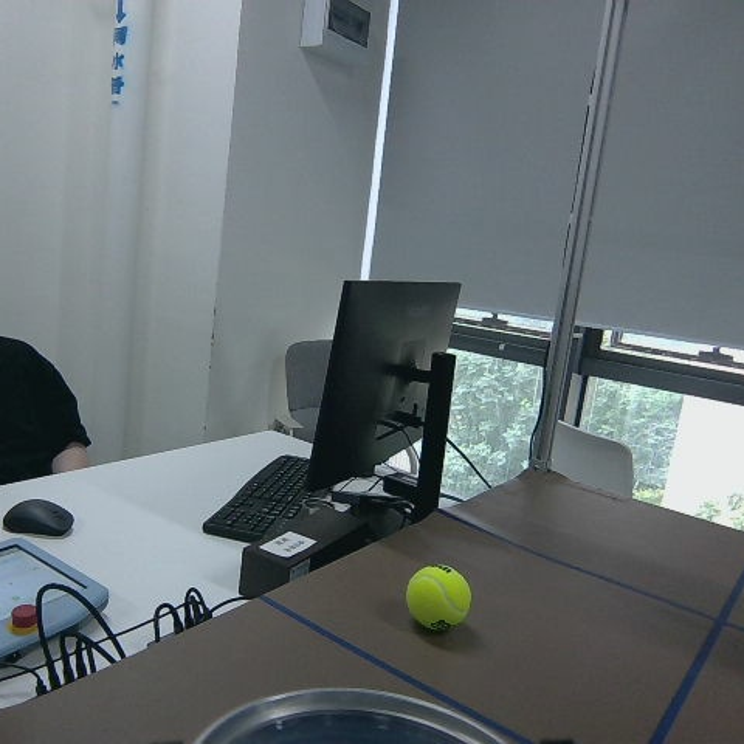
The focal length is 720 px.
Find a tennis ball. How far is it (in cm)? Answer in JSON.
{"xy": [439, 595], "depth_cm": 75.5}
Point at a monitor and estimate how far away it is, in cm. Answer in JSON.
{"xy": [391, 371], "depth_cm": 120.2}
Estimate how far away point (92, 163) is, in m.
2.51
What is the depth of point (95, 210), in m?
2.54
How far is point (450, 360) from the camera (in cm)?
120.8
